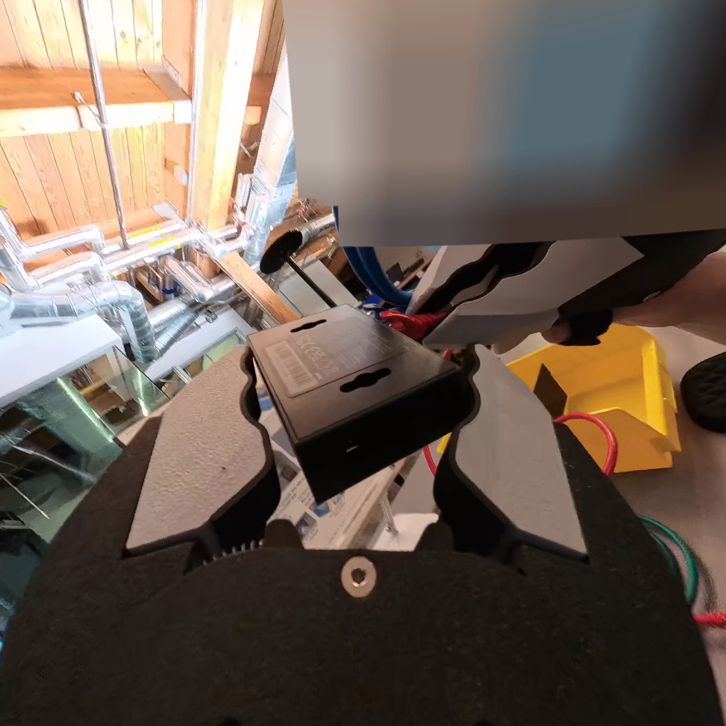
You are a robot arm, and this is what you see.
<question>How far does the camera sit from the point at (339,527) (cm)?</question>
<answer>45.6</answer>
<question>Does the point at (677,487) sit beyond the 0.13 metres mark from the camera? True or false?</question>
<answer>true</answer>
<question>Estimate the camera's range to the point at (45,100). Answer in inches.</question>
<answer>67.2</answer>
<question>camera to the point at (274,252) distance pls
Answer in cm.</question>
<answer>211.9</answer>
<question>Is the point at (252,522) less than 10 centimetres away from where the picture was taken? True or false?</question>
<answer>true</answer>
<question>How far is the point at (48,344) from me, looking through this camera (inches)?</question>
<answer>88.7</answer>
